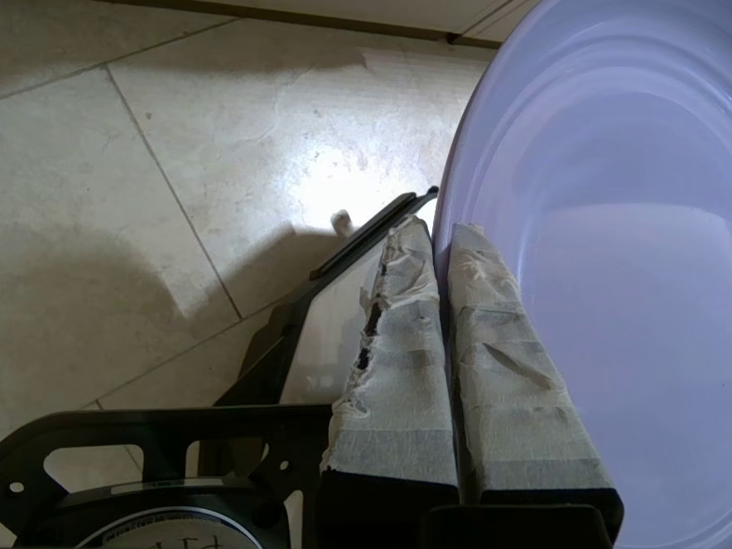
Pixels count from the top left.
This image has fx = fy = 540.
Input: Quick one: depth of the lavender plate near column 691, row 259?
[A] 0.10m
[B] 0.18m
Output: B
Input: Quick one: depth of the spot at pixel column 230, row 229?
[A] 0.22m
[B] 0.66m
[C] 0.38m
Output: B
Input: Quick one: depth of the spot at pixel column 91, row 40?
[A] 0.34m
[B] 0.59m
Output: B
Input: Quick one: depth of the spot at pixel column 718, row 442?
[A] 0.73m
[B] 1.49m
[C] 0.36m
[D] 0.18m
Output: D
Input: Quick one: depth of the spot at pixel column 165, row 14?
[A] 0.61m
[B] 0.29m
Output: A
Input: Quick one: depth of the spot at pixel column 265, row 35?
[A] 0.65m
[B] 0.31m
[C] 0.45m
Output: A
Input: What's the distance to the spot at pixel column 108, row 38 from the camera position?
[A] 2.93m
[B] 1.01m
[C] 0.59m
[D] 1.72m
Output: C
